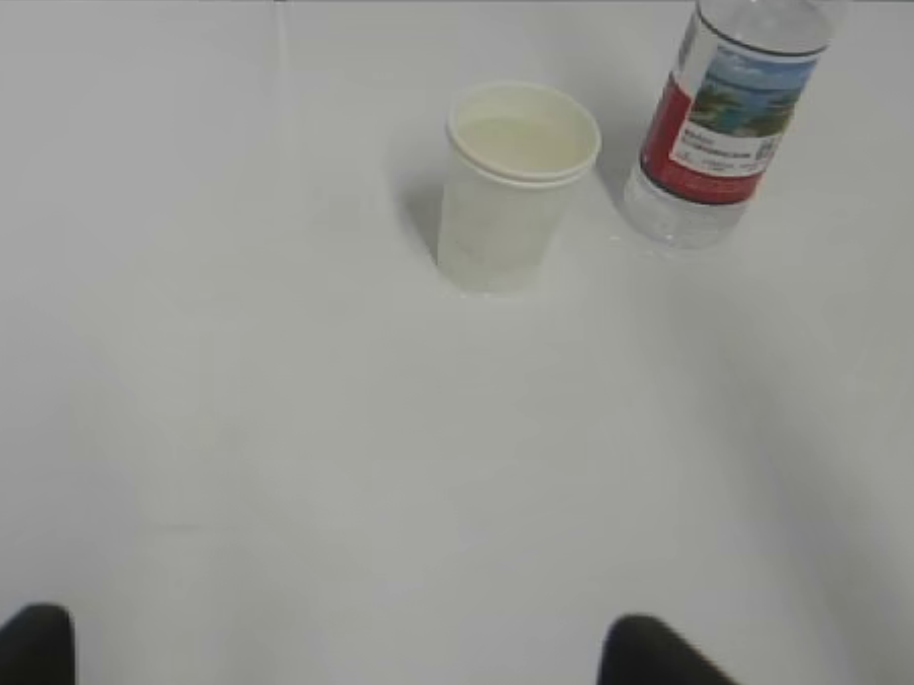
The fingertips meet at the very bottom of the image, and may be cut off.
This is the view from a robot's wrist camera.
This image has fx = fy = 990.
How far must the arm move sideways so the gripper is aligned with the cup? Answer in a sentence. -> The left-right offset of the cup with respect to the end effector is 7.8 cm to the right.
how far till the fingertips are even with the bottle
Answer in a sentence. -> Looking down the gripper's axis, the fingertips are behind the bottle by 39.2 cm.
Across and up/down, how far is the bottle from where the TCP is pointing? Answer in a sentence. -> To center the bottle on the tool axis, the gripper moves 18.5 cm to the right and 2.2 cm up.
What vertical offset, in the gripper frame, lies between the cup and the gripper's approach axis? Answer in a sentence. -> Looking through the wrist camera, the vertical separation between the gripper's forward line and the cup is 0.1 cm up.
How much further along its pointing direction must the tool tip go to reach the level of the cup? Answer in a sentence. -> Only counting the approach direction, the cup is forward of the fingertip plane by 34.7 cm.
